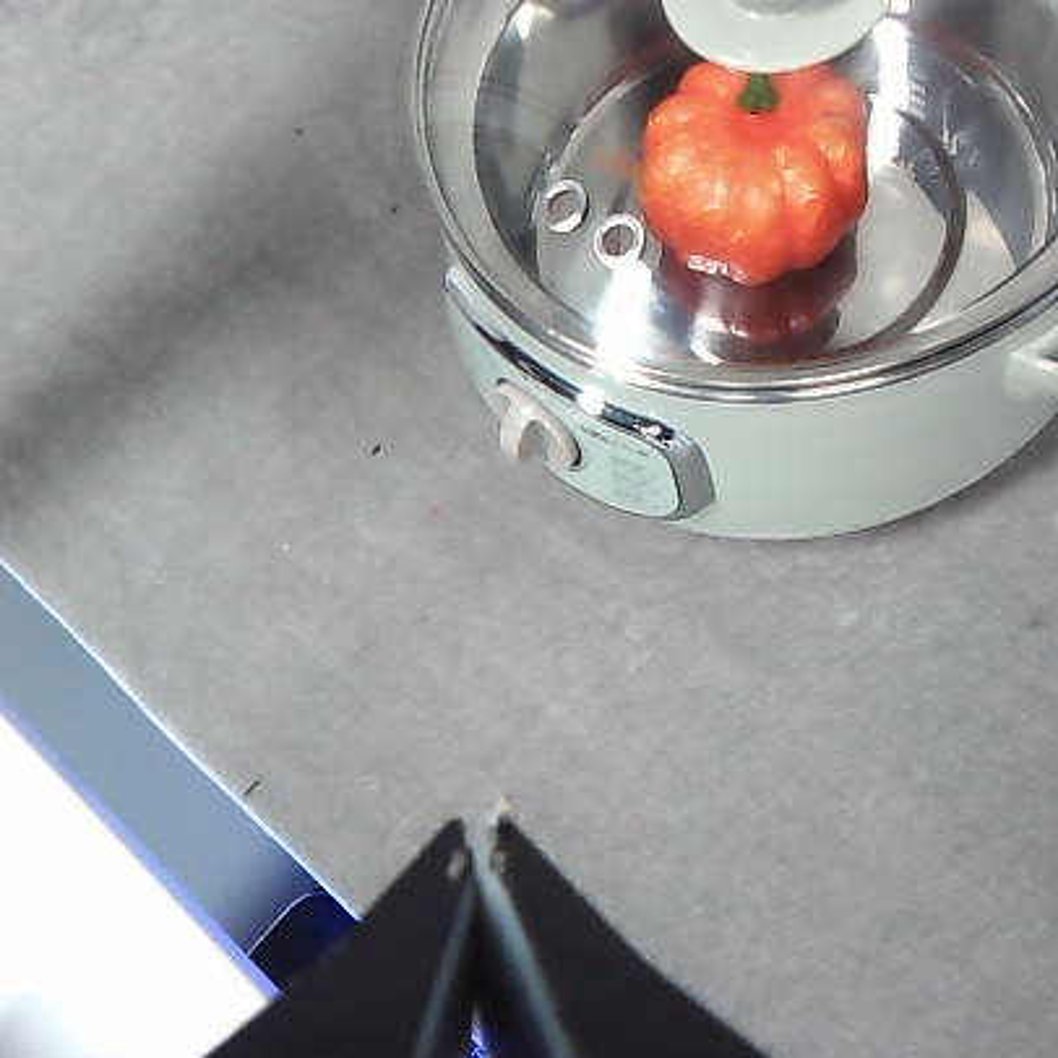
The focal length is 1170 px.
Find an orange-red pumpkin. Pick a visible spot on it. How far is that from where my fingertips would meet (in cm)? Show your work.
Where the fingertips would meet: at (478, 848), depth ≈ 13.4 cm
Orange-red pumpkin: at (751, 165), depth ≈ 39.8 cm
Ahead = object depth − fingertip depth = 39.8 − 13.4 = 26.4 cm
Right of the fingertips ≈ 9.2 cm
Down from the fingertips ≈ -18.0 cm
Distance = √(ahead² + right² + down²) = √(26.4² + 9.2² + (-18.0)²) = 33.3 cm
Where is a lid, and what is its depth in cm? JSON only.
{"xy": [978, 131], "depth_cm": 44.9}
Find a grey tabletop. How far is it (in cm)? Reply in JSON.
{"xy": [149, 392], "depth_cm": 56.3}
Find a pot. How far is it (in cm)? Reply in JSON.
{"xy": [850, 444], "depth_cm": 36.8}
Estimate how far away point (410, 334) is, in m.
0.54
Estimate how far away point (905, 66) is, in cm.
46.0
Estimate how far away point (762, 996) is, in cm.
42.4
